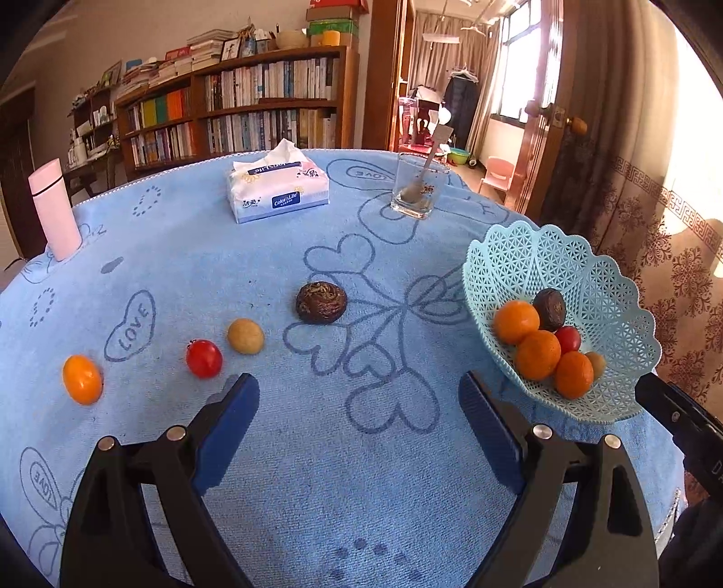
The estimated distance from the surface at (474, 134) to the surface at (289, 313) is 466 centimeters.
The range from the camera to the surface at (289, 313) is 22 centimeters.
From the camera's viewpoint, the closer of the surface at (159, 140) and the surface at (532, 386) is the surface at (532, 386).
